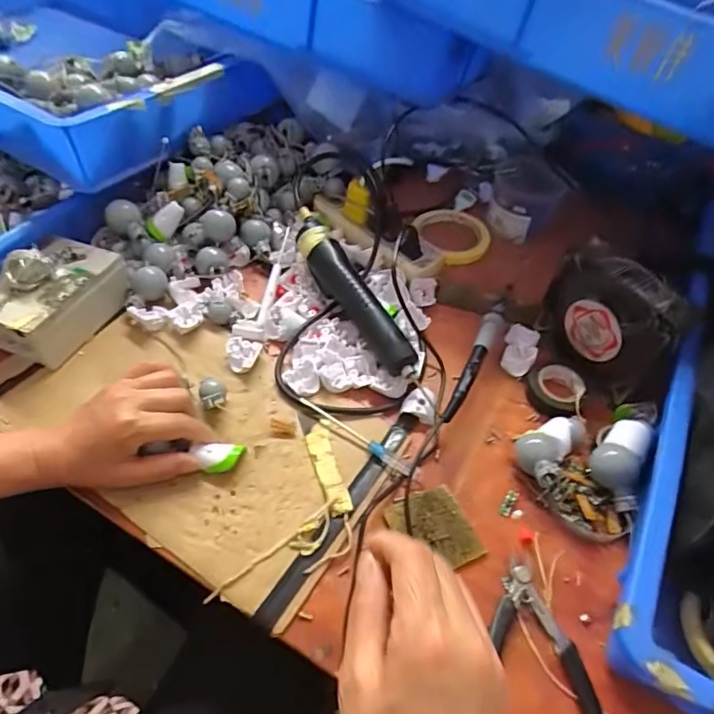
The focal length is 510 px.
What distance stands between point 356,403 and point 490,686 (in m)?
0.29

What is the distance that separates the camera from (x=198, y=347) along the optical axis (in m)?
0.52

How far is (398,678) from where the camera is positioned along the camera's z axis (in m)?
0.21

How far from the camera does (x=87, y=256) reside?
51.8 cm

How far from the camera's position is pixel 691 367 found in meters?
0.43

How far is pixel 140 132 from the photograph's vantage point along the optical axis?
21.79 inches

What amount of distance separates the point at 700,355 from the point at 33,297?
0.60 metres

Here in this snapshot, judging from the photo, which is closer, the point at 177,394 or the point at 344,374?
the point at 177,394

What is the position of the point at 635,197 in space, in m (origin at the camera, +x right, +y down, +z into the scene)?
(0.402, -0.230, 0.733)

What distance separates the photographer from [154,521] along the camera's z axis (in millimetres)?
402

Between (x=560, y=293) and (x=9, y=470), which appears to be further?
(x=560, y=293)

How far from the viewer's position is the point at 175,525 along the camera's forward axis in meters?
0.40

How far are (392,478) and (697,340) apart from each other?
0.29 m

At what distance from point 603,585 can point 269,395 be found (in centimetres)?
31.7

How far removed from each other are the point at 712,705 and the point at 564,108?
2.204ft

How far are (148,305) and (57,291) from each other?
0.08m

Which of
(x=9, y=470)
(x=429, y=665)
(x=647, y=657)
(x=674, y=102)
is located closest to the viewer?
(x=429, y=665)

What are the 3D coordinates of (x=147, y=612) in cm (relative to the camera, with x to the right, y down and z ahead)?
(-42.0, 51.1, 101.6)

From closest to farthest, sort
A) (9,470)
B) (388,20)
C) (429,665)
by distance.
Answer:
1. (429,665)
2. (9,470)
3. (388,20)

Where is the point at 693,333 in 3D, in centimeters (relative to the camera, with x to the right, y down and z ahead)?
(29.5, -2.1, 44.4)

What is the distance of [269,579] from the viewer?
0.38m

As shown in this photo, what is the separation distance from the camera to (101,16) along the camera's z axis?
2.836 ft
